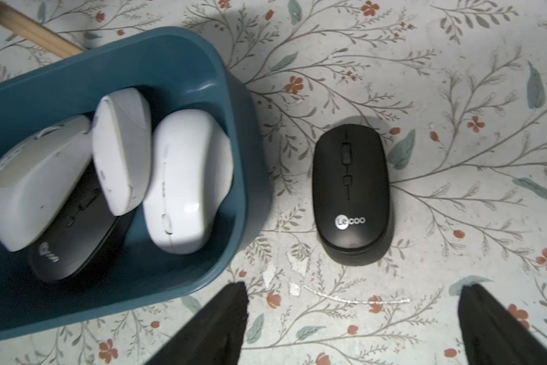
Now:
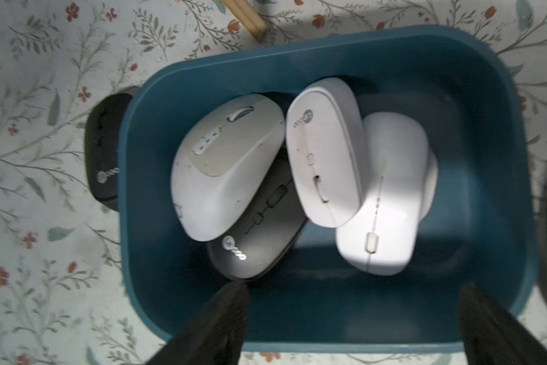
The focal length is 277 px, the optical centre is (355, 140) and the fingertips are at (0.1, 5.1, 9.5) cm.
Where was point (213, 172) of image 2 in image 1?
[8, 182]
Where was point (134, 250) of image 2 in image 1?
out of view
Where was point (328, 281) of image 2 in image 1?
[151, 269]
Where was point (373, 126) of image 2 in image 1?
[163, 123]
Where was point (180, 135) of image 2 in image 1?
out of view
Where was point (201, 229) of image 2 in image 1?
[11, 239]
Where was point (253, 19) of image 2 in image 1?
[69, 51]
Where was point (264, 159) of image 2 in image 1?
[68, 167]
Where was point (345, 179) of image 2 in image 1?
[117, 167]
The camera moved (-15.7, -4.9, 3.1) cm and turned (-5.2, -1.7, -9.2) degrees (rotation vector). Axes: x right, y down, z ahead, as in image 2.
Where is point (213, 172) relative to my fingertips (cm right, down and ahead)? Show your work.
In image 1: (8, 182)
Lens distortion: small
Corrected for the turn = (8, 182) rotated by (5.2, 1.7, 9.2) degrees = (28, 102)
Shift in x = 28 - 213 = -185 px
Pixels from centre = 28 - 355 = -327 px
Depth = (focal length * move right - pixels from centre * move ahead) / shift = (277 * (-15.7) - (-327) * 3.1) / (-185) = (-4348.9 - (-1013.7)) / (-185) = -3335.2 / (-185) = 18.0 cm
Right of the camera ≈ -9.2 cm
Down from the camera ≈ 1.9 cm
Offset = (right, down, depth) - fingertips = (-9.2, 1.9, 18.0) - (0.1, 5.1, 9.5) = (-9.3, -3.2, 8.5) cm
Would the fingertips close on that exact spot? no
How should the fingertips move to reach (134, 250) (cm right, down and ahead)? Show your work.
In image 1: out of view, so can't triangulate
Depth by eye ≈ 17.8 cm
Right of the camera ≈ -14.2 cm
Down from the camera ≈ 6.6 cm
Offset = (right, down, depth) - fingertips = (-14.2, 6.6, 17.8) - (0.1, 5.1, 9.5) = (-14.3, 1.5, 8.3) cm
Would the fingertips close on that exact spot? no
